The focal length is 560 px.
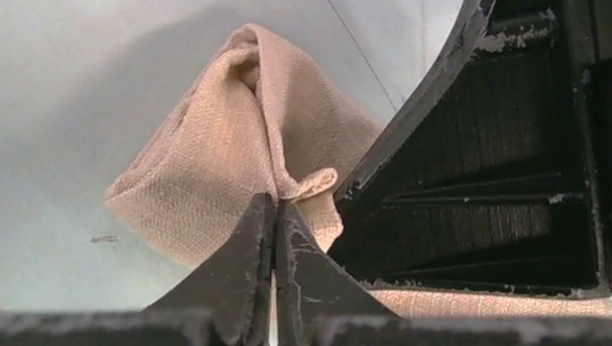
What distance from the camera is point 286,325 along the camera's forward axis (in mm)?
76

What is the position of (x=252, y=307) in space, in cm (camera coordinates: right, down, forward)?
(-0.8, 2.0, 8.3)

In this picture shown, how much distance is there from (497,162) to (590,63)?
0.029 metres

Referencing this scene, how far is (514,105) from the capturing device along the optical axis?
0.128 metres

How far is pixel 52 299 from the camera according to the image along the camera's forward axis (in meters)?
0.159

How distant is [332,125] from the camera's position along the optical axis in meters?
0.186

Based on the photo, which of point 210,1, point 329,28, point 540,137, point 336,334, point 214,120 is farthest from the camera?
point 329,28

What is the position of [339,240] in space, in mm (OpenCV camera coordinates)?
(9, 18, 154)

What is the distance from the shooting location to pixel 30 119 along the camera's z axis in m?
0.162

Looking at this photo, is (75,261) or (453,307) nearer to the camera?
(75,261)

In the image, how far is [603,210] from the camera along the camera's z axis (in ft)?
0.417

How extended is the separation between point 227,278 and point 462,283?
0.074m

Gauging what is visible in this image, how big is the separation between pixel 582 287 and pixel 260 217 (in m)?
0.076

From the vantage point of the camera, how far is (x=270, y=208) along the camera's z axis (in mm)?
140

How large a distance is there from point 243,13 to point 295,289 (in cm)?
13.5

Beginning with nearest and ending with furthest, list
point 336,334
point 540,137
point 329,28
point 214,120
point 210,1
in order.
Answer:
1. point 336,334
2. point 540,137
3. point 214,120
4. point 210,1
5. point 329,28

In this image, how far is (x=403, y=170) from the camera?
141 mm

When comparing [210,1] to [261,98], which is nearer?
[261,98]

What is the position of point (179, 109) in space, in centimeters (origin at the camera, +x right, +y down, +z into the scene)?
(-3.9, -2.0, 17.0)

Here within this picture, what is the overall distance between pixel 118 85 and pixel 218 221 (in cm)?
5.8

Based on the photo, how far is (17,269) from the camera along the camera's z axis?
15.6 centimetres

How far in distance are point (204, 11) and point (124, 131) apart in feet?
0.170
